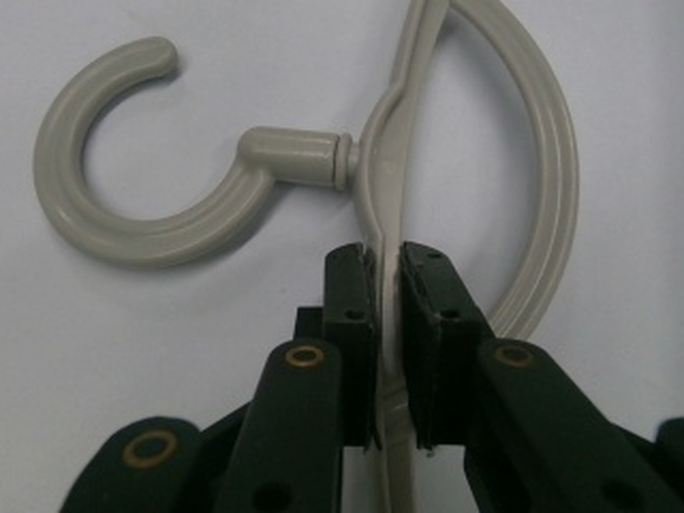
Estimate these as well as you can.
### How far is the hook @ [60, 165] away from the spot at pixel [174, 127]?
1. 2 inches
2. 1 inch
3. 3 inches
2.

### Is distance camera to the hook @ [60, 165] smaller than 6.6 inches?
1. Yes
2. No
1.

### Estimate depth: the spot at pixel [22, 84].
1. 8 inches
2. 5 inches
3. 3 inches
2.

### If I'm looking through this camera, how far away is the spot at pixel [648, 407]?
1. 6 inches
2. 4 inches
3. 3 inches
4. 2 inches
2.

### What is the distance between the camera and the spot at pixel [682, 114]?
1. 19 inches
2. 10 inches
3. 5 inches
3.

